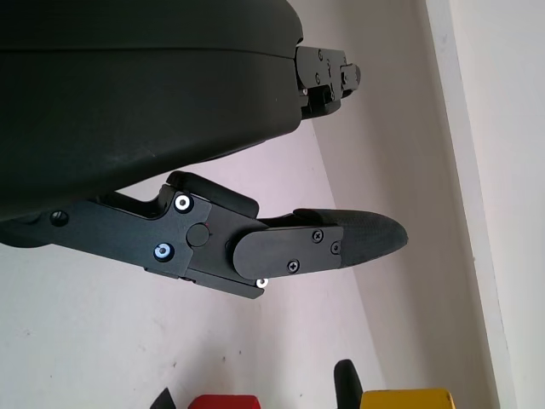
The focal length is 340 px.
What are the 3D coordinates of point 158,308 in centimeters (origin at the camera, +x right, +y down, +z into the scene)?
(-7.3, 6.8, 21.5)

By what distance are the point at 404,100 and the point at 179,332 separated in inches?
14.54

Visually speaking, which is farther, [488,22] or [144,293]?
[488,22]

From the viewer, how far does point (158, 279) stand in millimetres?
219

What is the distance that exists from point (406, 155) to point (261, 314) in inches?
11.41

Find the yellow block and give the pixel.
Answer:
(404, 399)

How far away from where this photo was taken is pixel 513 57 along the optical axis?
0.369 m

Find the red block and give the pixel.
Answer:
(223, 400)

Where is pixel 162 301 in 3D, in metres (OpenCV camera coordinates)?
(-0.072, 0.065, 0.219)

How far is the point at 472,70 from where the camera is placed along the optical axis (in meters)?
0.382

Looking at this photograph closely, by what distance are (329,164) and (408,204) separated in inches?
4.99

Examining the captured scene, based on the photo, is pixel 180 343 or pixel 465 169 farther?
pixel 465 169

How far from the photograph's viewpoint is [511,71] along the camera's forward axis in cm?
37.5

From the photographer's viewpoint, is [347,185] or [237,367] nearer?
[237,367]

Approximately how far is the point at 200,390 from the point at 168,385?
0.031 meters

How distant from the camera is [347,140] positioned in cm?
47.1

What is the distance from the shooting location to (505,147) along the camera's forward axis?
411mm

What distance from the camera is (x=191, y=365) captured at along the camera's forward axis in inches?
9.04

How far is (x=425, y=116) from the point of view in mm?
415
